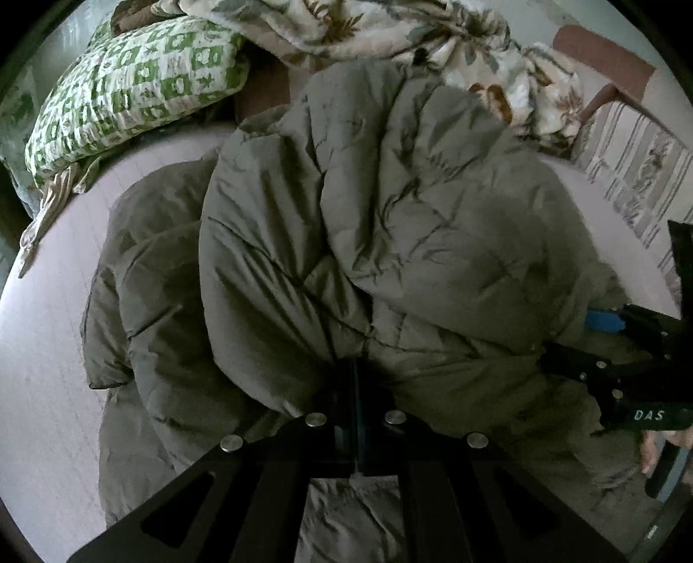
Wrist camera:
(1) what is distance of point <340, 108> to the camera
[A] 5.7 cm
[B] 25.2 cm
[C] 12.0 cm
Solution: [C]
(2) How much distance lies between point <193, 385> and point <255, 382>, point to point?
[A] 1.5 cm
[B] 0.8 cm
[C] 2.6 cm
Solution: [C]
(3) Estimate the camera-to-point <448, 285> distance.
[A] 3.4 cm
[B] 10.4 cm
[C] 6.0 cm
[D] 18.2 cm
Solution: [B]
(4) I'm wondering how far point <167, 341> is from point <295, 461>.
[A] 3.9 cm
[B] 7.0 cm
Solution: [B]
